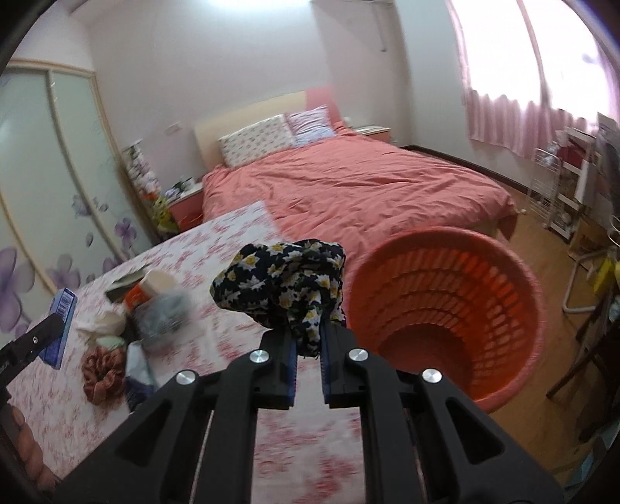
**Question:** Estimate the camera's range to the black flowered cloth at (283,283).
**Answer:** ~10.3 centimeters.

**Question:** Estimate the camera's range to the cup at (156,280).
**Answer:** ~28.3 centimeters.

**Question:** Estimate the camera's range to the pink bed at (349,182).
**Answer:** ~119.0 centimeters.

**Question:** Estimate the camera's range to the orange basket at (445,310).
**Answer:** ~39.6 centimeters.

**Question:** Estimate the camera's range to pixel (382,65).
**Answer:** ~213.1 centimeters.

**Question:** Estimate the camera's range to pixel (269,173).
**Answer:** ~162.1 centimeters.

